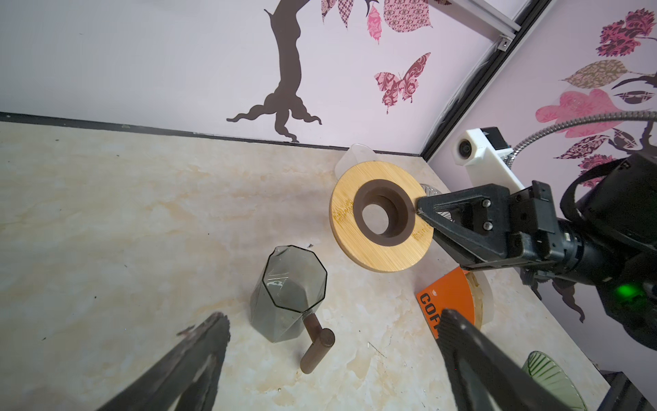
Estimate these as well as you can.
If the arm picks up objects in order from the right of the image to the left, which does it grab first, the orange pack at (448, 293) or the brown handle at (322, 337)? the orange pack
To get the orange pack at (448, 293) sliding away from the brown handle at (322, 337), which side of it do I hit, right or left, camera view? left
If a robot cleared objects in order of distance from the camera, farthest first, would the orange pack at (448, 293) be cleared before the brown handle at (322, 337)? yes
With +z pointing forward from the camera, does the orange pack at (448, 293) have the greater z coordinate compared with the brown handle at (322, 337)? yes
